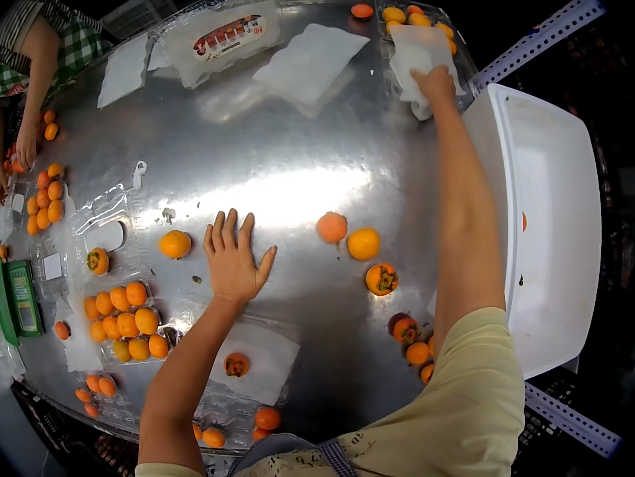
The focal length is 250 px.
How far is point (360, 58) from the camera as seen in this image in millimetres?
407

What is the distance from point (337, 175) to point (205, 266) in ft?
0.905

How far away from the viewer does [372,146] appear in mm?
414

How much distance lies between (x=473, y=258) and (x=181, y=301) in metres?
0.456

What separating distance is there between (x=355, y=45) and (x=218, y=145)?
32.4cm

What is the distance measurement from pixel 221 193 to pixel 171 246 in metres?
0.126

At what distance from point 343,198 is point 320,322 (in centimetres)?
21.7

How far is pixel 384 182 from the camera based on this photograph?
1.364 ft

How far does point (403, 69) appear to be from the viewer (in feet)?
1.266

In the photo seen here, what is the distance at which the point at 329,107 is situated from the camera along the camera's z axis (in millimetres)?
400

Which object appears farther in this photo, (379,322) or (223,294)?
(379,322)

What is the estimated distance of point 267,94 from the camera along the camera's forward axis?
0.392 metres

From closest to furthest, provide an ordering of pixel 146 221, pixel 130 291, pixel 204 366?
pixel 204 366 < pixel 130 291 < pixel 146 221

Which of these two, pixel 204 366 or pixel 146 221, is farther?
pixel 146 221

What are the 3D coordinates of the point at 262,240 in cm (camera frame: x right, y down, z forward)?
(-9.2, 0.3, 40.3)

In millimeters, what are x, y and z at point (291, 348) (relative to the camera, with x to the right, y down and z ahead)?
(-43, 186, 383)

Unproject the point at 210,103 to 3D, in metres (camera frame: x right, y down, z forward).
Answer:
(-0.206, -0.264, 0.391)

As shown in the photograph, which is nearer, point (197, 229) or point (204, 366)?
point (204, 366)

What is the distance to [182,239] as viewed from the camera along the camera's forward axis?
1.185ft

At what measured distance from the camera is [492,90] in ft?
0.803

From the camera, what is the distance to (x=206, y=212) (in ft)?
1.295

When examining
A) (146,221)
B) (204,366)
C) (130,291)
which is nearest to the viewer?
(204,366)

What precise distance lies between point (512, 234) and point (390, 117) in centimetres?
30.6
